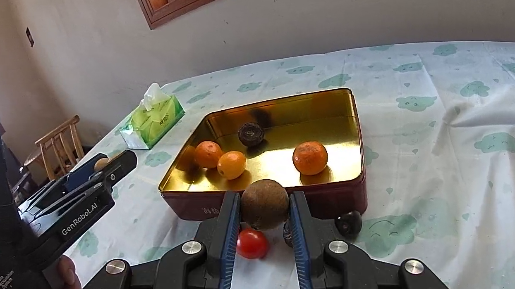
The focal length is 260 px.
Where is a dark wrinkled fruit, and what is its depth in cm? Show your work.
Location: (250, 133)
Edges: (242, 125), (259, 143)
Size in the image = √((259 - 242)² + (143 - 125)²) = 25 px
Physical size ≈ 3.8 cm
Depth = focal length · physical size / size in the image = 260 · 3.8 / 25 = 39.5 cm
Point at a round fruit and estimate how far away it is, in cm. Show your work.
Location: (310, 156)
Edges: (293, 158), (327, 158)
Size in the image = 327 - 293 = 34 px
Physical size ≈ 4.0 cm
Depth = focal length · physical size / size in the image = 260 · 4.0 / 34 = 30.6 cm
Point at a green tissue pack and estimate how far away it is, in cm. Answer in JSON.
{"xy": [158, 111], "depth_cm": 52.8}
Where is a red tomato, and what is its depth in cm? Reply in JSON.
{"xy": [252, 245], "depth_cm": 22.0}
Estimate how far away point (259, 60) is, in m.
0.846
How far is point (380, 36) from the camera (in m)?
0.625
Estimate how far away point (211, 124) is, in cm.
42.1
